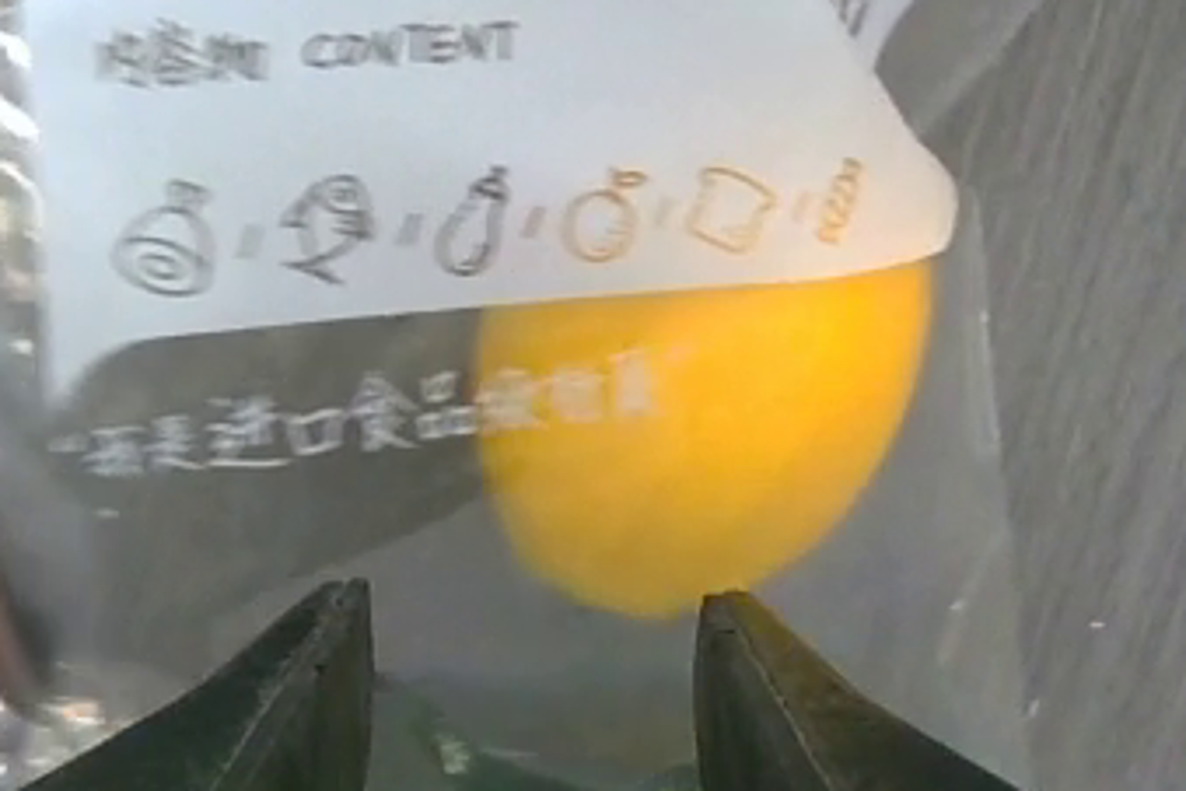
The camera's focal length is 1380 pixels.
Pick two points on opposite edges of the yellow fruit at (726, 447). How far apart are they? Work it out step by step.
Physical span ≈ 6.2 cm
Edge pixels: (486, 473), (897, 429)
Apparent span = √((897 − 486)² + (473 − 429)²) = 413 px
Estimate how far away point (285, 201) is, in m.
0.160
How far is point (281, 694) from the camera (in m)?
0.110
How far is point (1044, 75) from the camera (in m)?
0.261
